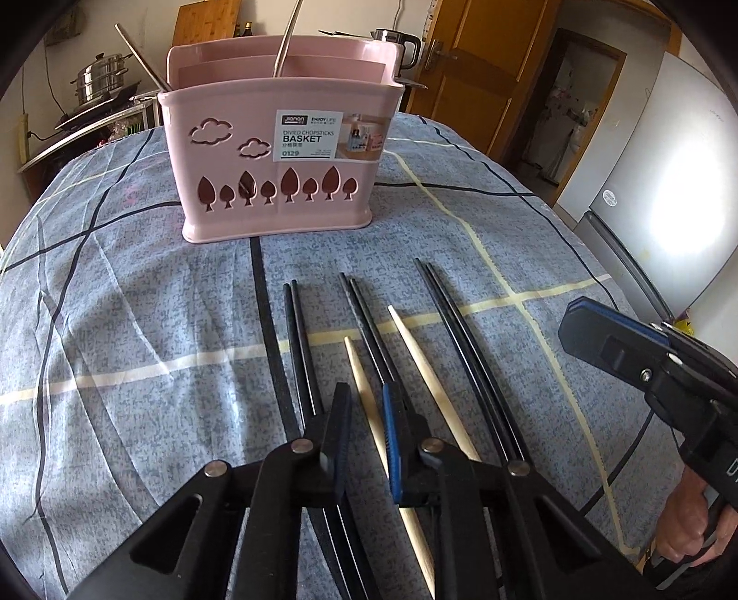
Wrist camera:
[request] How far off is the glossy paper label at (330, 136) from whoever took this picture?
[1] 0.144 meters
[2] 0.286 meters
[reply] 1
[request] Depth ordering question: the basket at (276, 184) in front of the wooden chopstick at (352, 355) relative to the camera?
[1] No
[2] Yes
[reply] 1
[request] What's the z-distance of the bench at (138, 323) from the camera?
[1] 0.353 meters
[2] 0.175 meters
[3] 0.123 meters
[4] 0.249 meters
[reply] 3
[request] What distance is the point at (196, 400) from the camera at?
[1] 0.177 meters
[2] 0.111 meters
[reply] 2
